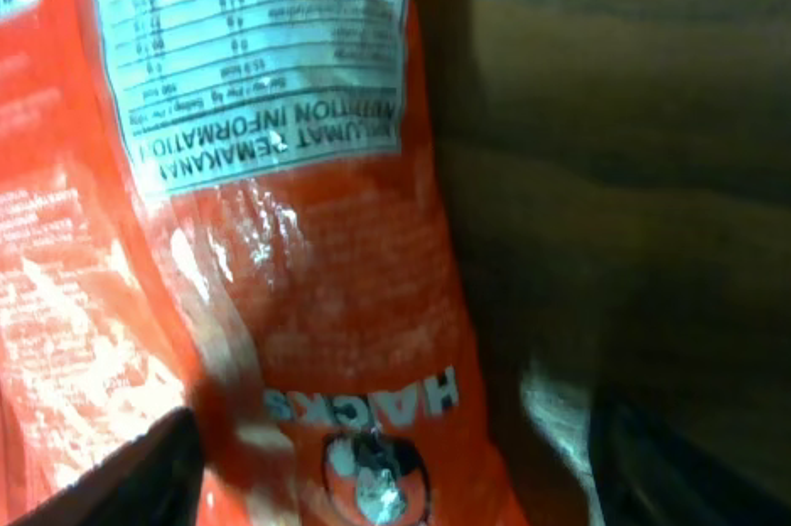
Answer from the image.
* **lateral and vertical fingertip move to the pack at <169, 110> (centimetres):** 2.9 left, 5.7 up
